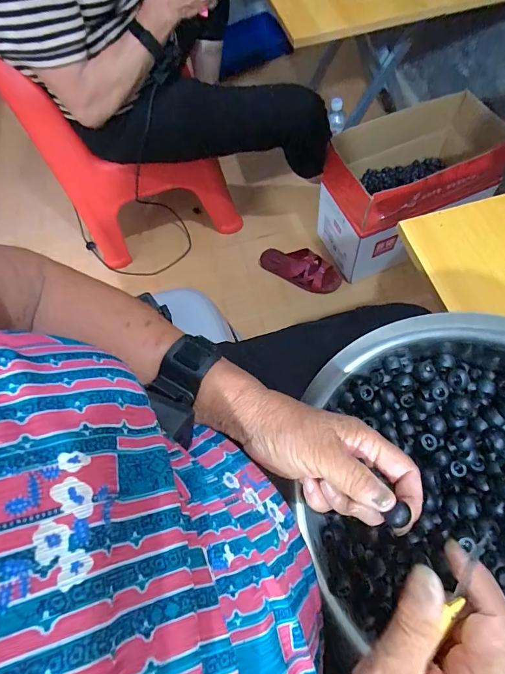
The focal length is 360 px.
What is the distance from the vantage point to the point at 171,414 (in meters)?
0.261

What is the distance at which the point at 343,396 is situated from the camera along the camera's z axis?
35.4 centimetres

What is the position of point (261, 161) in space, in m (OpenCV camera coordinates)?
(0.030, -0.526, 1.064)

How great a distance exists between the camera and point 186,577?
0.171 metres

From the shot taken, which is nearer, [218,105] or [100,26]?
[100,26]

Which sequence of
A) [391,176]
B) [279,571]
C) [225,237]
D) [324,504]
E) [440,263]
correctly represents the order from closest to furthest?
1. [279,571]
2. [324,504]
3. [440,263]
4. [391,176]
5. [225,237]

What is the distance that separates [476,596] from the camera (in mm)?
202

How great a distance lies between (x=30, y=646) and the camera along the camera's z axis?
0.422ft

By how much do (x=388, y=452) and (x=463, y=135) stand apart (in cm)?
95.9

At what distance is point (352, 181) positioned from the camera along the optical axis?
0.767 meters

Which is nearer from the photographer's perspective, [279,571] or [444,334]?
[279,571]

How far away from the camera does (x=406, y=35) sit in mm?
804

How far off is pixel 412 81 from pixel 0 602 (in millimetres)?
1611

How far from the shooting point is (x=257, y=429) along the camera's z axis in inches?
10.60

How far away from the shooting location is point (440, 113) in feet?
2.728

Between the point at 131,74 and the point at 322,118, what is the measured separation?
1.209ft

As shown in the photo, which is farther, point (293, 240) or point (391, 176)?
point (293, 240)

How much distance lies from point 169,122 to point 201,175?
0.151 metres

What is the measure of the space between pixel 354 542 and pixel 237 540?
0.160 metres

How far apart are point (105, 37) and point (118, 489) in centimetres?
75.1

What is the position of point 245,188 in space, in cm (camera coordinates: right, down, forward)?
(-1.9, -46.9, 113.0)

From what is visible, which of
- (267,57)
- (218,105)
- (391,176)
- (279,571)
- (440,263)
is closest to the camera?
(279,571)

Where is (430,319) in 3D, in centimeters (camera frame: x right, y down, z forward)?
(15.2, -1.6, 30.0)
